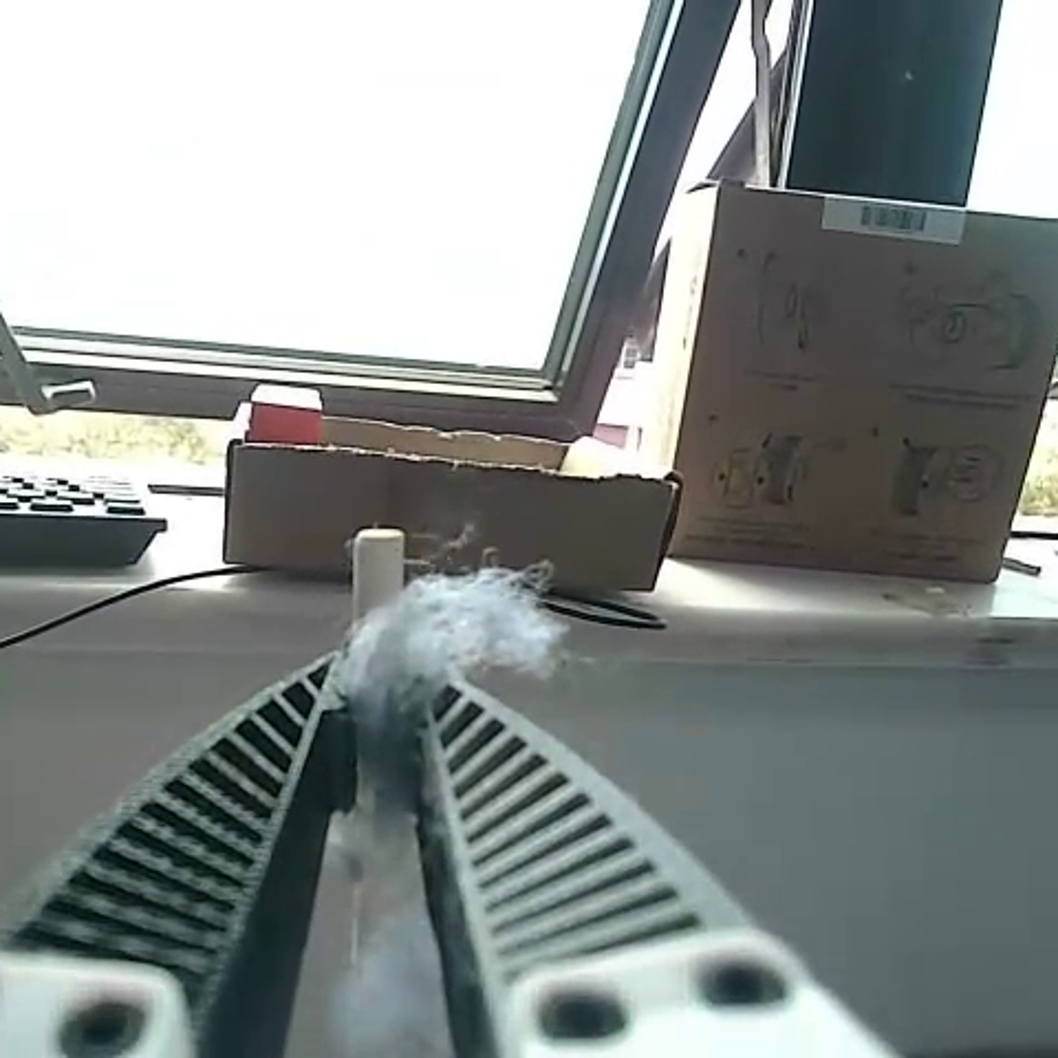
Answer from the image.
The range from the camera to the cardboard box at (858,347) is 46.2 centimetres.
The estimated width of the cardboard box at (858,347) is 17.8 centimetres.
